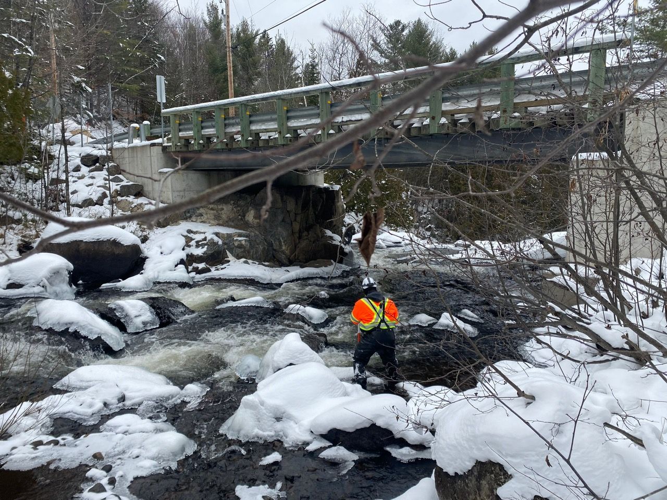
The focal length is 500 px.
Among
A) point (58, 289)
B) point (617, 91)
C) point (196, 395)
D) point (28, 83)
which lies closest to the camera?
point (617, 91)

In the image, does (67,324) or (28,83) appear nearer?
(67,324)

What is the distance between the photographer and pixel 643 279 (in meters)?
3.47

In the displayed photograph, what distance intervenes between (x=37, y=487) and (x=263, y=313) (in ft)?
22.0

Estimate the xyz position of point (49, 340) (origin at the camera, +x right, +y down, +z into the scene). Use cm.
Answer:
(-487, 156, 852)

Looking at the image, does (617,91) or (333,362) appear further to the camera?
(333,362)

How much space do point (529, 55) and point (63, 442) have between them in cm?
838

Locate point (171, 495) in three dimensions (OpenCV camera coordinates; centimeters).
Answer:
(-166, 251, 509)

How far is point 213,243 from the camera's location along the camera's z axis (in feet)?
51.3

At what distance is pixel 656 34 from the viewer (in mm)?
4820

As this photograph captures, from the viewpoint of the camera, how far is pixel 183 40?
36625mm

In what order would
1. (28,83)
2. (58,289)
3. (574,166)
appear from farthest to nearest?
(28,83) → (58,289) → (574,166)

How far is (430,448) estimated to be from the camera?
6020 millimetres

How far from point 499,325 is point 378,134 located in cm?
820

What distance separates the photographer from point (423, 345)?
9.31 metres

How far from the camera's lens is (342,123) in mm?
11047

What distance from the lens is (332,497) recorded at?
5152mm

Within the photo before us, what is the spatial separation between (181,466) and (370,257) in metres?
5.12

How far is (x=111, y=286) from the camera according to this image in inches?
505

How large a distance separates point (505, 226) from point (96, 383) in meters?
6.10

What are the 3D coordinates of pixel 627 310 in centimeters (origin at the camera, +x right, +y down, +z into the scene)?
(366, 75, 619)

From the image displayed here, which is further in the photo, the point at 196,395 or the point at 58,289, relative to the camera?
the point at 58,289

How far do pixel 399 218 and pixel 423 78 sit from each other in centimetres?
236
